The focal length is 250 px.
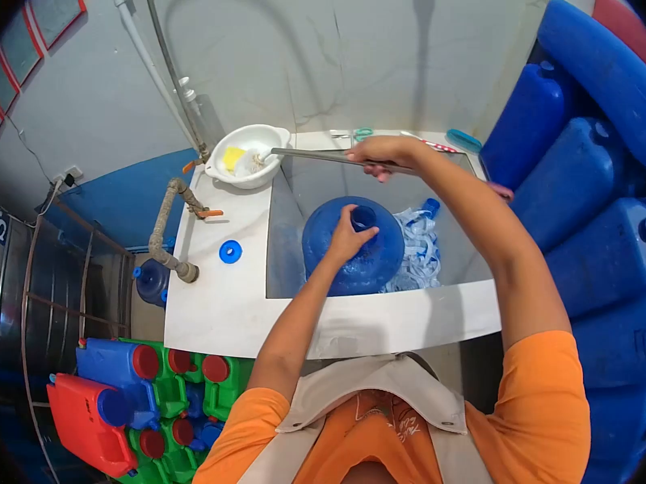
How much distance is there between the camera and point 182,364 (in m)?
0.78

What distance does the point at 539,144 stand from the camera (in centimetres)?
37.7

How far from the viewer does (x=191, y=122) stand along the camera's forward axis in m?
0.50

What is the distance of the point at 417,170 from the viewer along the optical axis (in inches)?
13.04

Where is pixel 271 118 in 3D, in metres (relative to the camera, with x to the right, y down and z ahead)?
(-0.151, -0.356, 0.647)

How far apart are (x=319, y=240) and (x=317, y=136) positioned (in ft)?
1.09

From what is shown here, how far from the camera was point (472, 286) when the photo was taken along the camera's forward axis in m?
0.50

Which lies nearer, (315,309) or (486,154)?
(315,309)

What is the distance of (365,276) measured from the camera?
1.834 ft

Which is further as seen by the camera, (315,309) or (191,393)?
(191,393)

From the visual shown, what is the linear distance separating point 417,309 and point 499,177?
416 millimetres

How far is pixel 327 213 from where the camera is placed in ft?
2.02

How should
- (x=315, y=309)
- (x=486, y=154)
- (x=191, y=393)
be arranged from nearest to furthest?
1. (x=315, y=309)
2. (x=486, y=154)
3. (x=191, y=393)

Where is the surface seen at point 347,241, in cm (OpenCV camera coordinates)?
(4.8, -0.1, 48.5)

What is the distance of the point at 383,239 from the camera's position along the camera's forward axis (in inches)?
22.82

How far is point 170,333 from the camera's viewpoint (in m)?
0.47

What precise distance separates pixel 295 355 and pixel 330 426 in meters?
0.15

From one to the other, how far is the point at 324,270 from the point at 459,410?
0.33 metres

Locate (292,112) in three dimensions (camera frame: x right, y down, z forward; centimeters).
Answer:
(-8.9, -36.9, 63.6)

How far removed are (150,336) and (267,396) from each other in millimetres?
1638

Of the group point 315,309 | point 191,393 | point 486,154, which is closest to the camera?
point 315,309

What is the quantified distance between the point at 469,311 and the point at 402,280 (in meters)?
0.41
